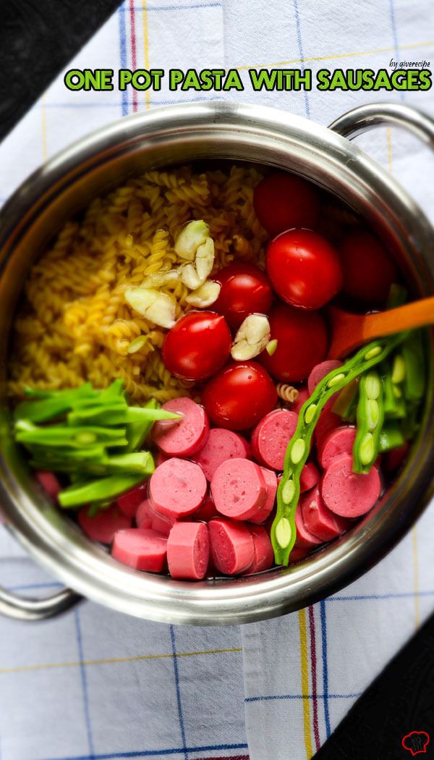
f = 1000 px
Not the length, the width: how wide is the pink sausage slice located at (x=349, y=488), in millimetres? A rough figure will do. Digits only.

24

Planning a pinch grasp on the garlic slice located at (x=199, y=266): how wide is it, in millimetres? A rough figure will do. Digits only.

11

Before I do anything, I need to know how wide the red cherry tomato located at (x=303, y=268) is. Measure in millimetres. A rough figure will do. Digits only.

28

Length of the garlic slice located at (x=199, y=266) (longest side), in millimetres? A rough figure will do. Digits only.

21

